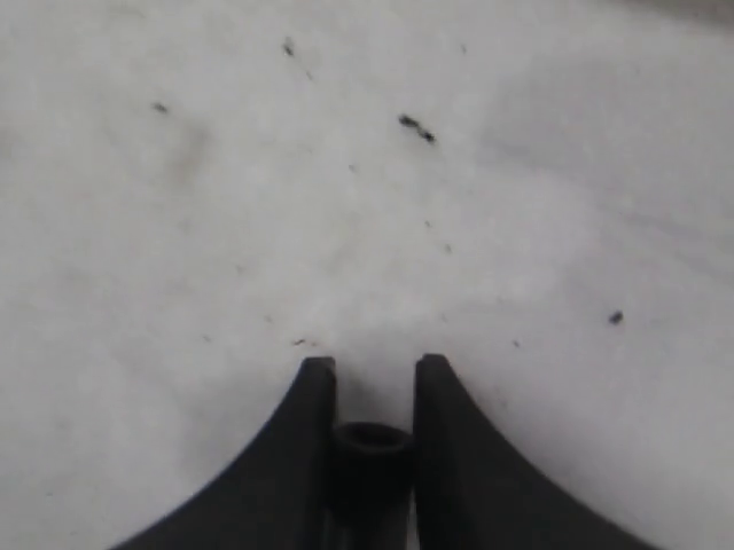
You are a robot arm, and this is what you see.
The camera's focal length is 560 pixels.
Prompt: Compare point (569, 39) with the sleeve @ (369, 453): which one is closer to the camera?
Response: the sleeve @ (369, 453)

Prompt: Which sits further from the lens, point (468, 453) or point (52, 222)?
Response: point (52, 222)

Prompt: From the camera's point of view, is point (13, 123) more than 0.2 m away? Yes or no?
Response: no

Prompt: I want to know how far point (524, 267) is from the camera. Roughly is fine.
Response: 0.13 m

